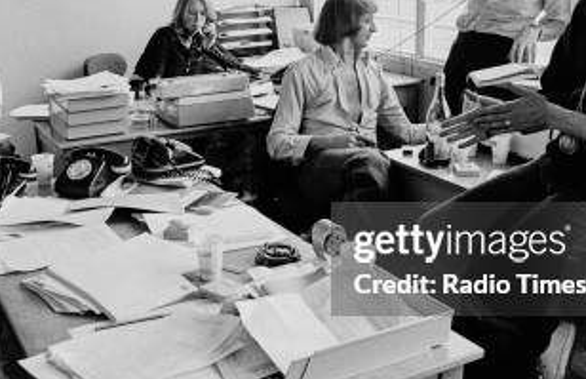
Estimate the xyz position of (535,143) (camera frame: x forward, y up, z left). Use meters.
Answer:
(2.97, 0.17, -0.89)

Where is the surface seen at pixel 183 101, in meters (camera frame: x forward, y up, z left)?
(3.35, 0.38, 0.48)

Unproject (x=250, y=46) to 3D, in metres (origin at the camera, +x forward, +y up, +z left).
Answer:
(5.30, 0.98, 0.30)

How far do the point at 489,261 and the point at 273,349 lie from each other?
124 cm

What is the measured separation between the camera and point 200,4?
13.6 feet

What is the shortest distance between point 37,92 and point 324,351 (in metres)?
4.10

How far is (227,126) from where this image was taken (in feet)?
11.4

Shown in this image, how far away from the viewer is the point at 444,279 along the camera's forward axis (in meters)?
2.87

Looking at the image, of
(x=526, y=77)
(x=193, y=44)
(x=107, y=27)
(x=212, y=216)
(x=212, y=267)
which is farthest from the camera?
(x=107, y=27)

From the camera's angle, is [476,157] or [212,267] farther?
[476,157]

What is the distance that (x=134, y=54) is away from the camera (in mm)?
5278

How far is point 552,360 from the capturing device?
2349mm

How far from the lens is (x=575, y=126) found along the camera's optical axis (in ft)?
7.00

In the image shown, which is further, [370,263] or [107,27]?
[107,27]

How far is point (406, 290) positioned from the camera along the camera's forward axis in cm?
177

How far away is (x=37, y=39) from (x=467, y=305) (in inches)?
136

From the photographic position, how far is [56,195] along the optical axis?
8.02ft

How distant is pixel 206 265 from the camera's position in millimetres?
1863

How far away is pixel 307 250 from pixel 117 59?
3333mm

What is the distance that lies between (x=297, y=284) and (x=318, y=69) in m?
1.61

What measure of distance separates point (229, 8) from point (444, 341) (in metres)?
4.17

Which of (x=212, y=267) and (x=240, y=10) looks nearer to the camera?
(x=212, y=267)

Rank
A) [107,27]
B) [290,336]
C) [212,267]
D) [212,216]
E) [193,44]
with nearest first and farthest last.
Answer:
1. [290,336]
2. [212,267]
3. [212,216]
4. [193,44]
5. [107,27]
